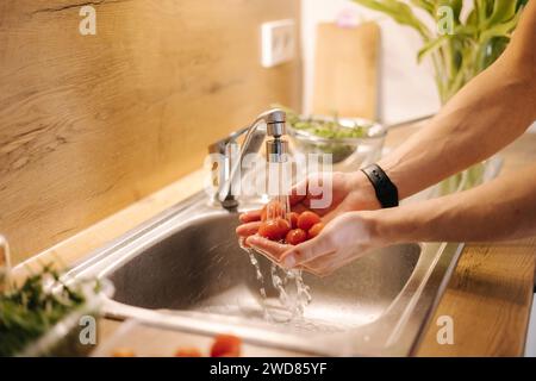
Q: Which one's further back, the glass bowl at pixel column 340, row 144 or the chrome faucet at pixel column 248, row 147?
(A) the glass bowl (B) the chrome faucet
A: A
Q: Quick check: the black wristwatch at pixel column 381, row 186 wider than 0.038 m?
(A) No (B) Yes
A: A
